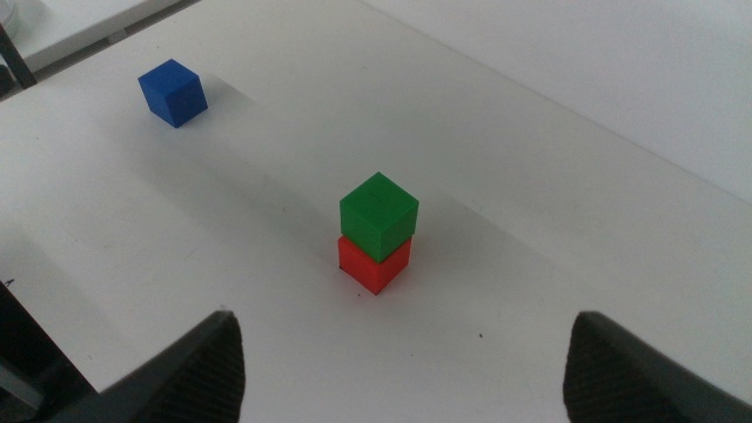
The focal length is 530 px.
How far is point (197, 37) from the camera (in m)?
0.75
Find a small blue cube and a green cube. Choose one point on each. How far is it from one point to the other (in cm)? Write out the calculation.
Small blue cube: pixel (170, 84), depth ≈ 60.9 cm
Green cube: pixel (377, 207), depth ≈ 45.4 cm
Difference in the image plane ≈ 27.4 cm
Depth difference = 60.9 − 45.4 = 15.5 cm
Straight-line distance = √(difference in the image plane² + depth difference²) = √(27.4² + 15.5²) = 31.5 cm
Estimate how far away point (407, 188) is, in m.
0.60
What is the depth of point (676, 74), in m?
0.58
